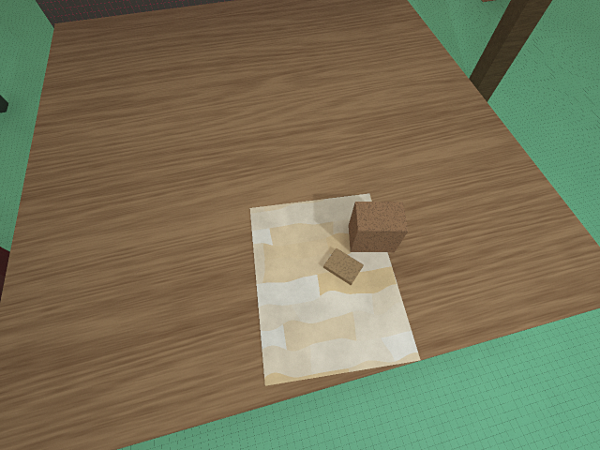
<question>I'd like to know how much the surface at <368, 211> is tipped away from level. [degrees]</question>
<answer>0</answer>
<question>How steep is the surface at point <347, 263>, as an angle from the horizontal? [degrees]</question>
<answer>0</answer>
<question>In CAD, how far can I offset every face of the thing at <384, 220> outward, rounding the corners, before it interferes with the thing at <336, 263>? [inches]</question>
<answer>0.5</answer>
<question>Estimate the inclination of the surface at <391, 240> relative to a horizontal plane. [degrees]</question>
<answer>90</answer>
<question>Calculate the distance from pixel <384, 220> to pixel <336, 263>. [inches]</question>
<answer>4.8</answer>
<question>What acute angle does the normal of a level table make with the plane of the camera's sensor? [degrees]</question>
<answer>61</answer>
